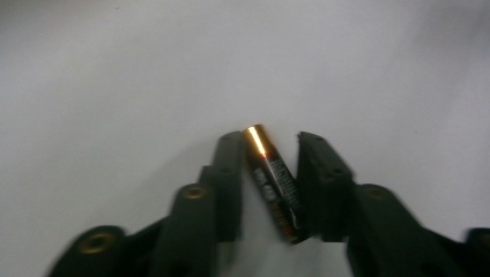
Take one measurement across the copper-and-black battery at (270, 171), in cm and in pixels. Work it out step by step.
Physical span ≈ 4.9 cm
Edges: (248, 127), (304, 239)
Span in pixels = √((304 − 248)² + (239 − 127)²) = 125 px
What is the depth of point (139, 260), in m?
0.061
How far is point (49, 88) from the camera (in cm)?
11.3
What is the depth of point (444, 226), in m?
0.116
